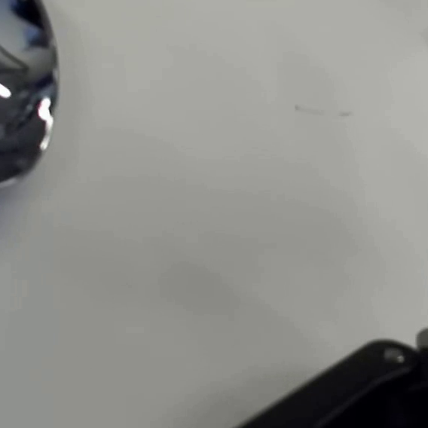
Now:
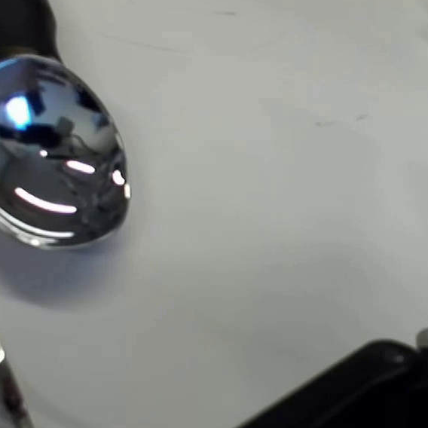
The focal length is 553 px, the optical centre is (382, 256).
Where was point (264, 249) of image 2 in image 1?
[198, 240]
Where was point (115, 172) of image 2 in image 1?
[39, 104]
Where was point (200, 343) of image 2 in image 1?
[89, 338]
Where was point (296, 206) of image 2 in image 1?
[248, 196]
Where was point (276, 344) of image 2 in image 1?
[182, 357]
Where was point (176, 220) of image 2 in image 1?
[101, 177]
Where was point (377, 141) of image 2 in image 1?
[354, 145]
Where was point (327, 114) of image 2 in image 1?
[310, 100]
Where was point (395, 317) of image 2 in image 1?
[322, 351]
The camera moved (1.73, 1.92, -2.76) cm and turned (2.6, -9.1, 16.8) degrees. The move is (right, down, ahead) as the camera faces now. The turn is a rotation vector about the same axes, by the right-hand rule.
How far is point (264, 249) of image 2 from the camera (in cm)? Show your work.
Same point in image 1: (198, 240)
Lens distortion: small
With the camera's turn undone = (198, 240) rotated by (-2.6, 9.1, -16.8) degrees = (297, 304)
Disparity in y = 304 - 249 = 55 px
Pixels from centre = 304 - 256 = 48 px
Depth = (focal length * move down - pixels from centre * move ahead) / disparity = (553 * 1.92 - 48 * (-2.76)) / 55 = (1061.76 - (-132.48)) / 55 = 1194.24 / 55 = 21.7 cm
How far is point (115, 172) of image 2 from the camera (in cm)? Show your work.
Same point in image 1: (39, 104)
Lens distortion: small
With the camera's turn undone = (39, 104) rotated by (-2.6, 9.1, -16.8) degrees = (129, 225)
Disparity in y = 225 - 172 = 53 px
Pixels from centre = 225 - 256 = -31 px
Depth = (focal length * move down - pixels from centre * move ahead) / disparity = (553 * 1.92 - (-31) * (-2.76)) / 53 = (1061.76 - 85.56) / 53 = 976.2 / 53 = 18.4 cm
